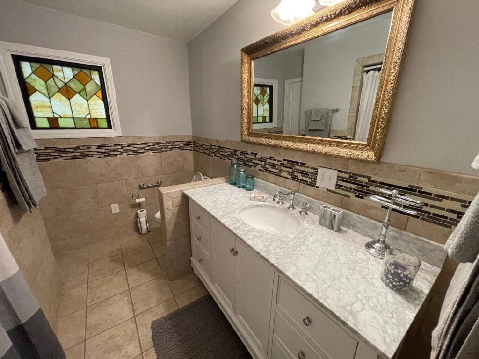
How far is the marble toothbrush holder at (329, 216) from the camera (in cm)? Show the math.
Endpoints: (319, 213), (341, 222)
Physical span ≈ 12.8 cm
Apparent span = √((341 − 319)² + (222 − 213)²) = 24 px
Focal length ≈ 190 px
Distance from the camera = focal length × physical span ÷ apparent span = 190 × 12.8 ÷ 24 = 101.3 cm
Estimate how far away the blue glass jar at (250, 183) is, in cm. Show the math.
Endpoints: (250, 175), (248, 190)
Physical span ≈ 13.1 cm
Apparent span = √((250 − 248)² + (190 − 175)²) = 15 px
Distance from the camera = focal length × physical span ÷ apparent span = 190 × 13.1 ÷ 15 = 165.9 cm
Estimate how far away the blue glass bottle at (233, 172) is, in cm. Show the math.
Endpoints: (235, 160), (230, 184)
Physical span ≈ 21.2 cm
Apparent span = √((235 − 230)² + (184 − 160)²) = 25 px
Distance from the camera = focal length × physical span ÷ apparent span = 190 × 21.2 ÷ 25 = 161.1 cm
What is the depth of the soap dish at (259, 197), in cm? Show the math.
Endpoints: (250, 196), (267, 198)
Physical span ≈ 12.6 cm
Apparent span = √((267 − 250)² + (198 − 196)²) = 17 px
Distance from the camera = focal length × physical span ÷ apparent span = 190 × 12.6 ÷ 17 = 140.8 cm
